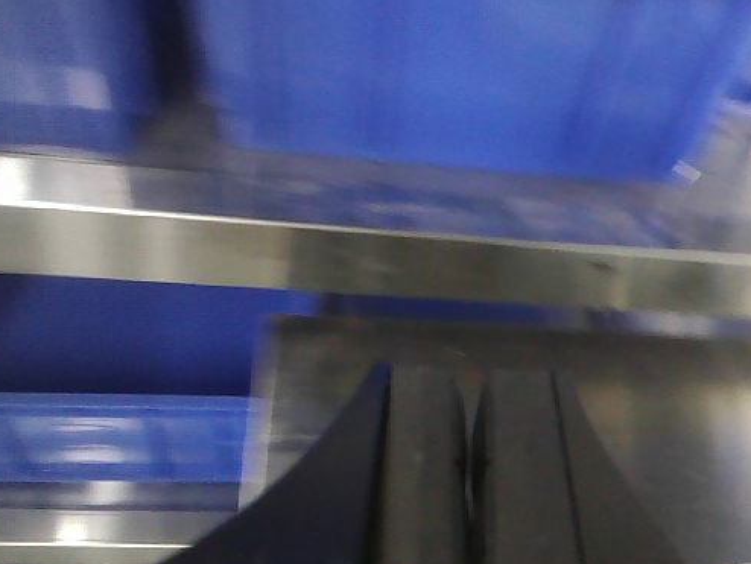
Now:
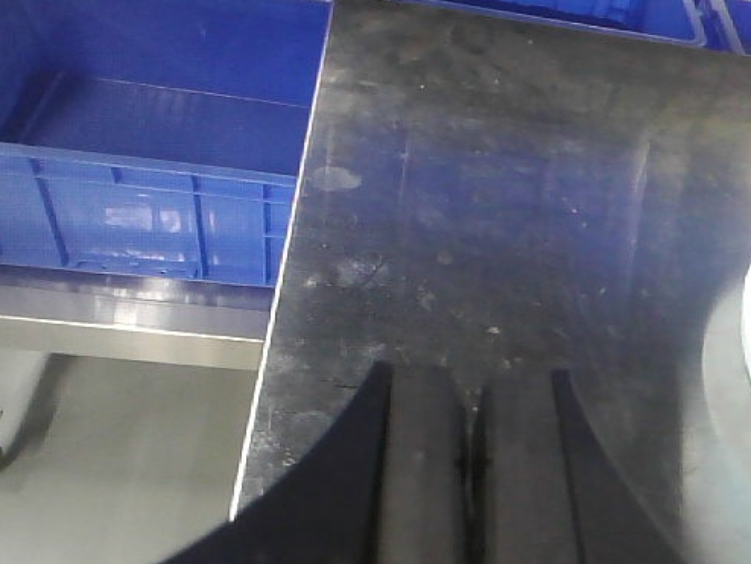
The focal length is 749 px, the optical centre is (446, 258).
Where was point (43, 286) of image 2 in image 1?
[2, 504]
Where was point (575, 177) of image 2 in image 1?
hidden
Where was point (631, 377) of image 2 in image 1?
out of view
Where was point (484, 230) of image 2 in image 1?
out of view
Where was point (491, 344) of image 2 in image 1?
out of view
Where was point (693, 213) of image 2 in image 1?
hidden
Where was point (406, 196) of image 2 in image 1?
out of view
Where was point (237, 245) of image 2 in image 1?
[193, 452]
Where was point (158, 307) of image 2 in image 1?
[117, 517]
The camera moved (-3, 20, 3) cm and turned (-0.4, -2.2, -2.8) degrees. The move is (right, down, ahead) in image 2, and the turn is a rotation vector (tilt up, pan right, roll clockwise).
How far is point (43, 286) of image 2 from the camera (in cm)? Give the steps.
Same point in image 1: (2, 504)
Lens distortion: small
Corrected for the turn = (2, 504) rotated by (0.4, 2.2, 2.8) degrees = (30, 472)
Parallax in y = 472 − 286 = 186 px
Pixels from centre = 472 − 258 = 214 px
Depth = (focal length × move down − pixels from centre × move ahead) ÷ parallax = (749 × 20 − 214 × 3) ÷ 186 = (14980 − 642) ÷ 186 = 14338 ÷ 186 = 77.1 cm
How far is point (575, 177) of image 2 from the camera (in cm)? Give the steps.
Same point in image 1: hidden, so can't triangulate
Depth ≈ 40.7 cm
